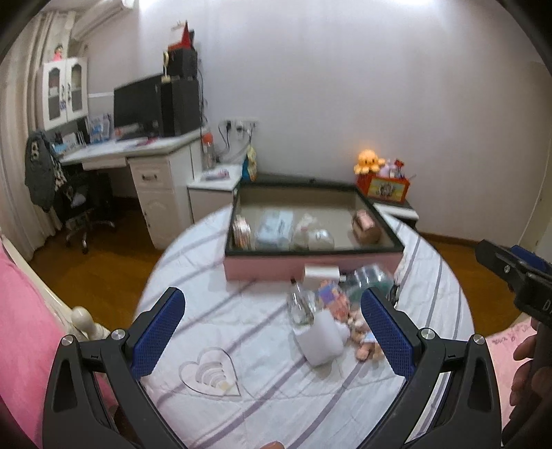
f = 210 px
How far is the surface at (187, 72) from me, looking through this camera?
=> 97.6 centimeters, roughly.
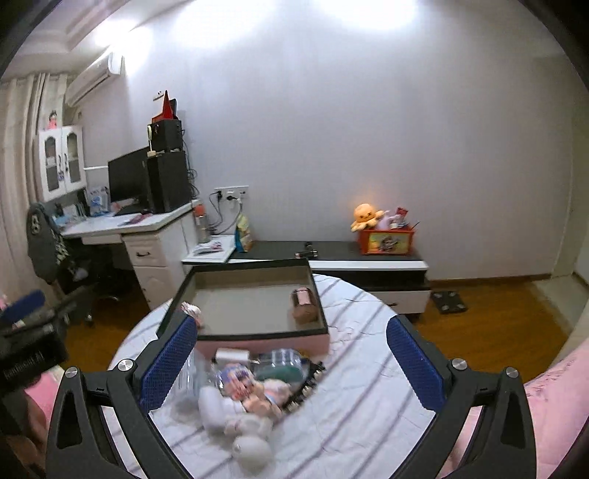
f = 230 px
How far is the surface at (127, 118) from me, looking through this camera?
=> 127.6 centimeters, roughly.
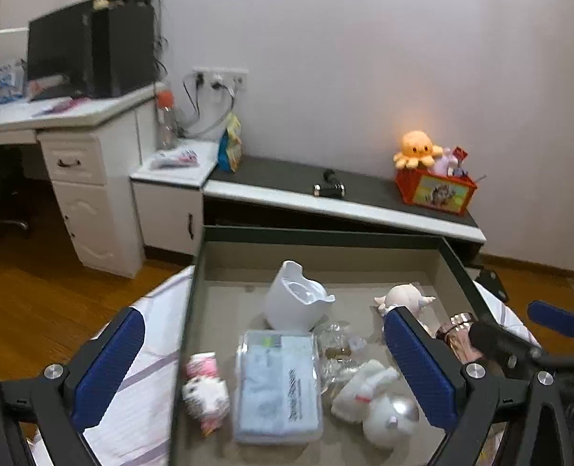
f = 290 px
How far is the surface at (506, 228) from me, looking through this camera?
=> 139.2 centimeters, roughly.
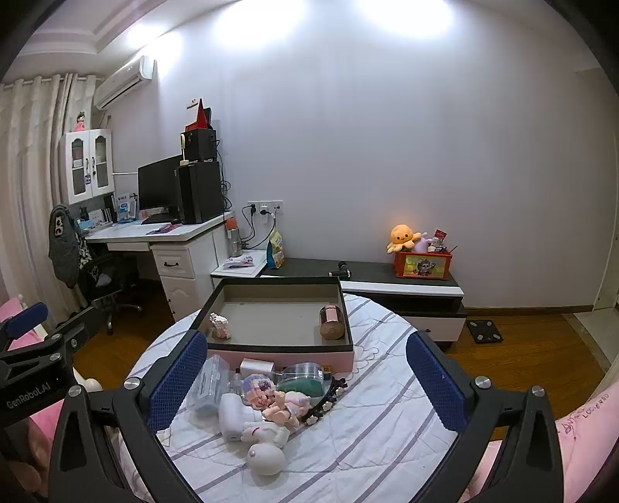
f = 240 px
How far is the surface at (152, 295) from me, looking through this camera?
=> 193.7 centimeters, roughly.
